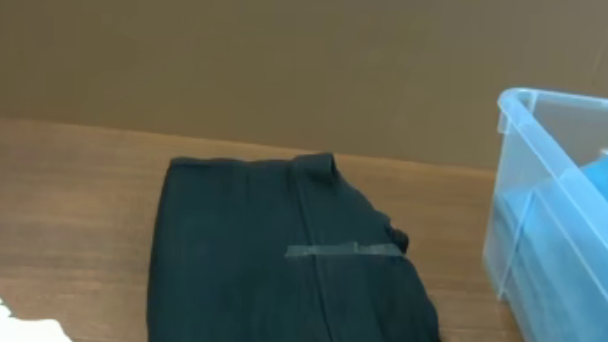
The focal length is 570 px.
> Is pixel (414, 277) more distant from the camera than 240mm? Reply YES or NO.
YES.
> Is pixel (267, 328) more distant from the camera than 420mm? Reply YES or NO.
NO.
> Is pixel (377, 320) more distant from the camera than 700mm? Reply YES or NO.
NO.
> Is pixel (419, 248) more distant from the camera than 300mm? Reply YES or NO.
YES.
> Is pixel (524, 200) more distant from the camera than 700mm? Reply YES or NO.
NO.
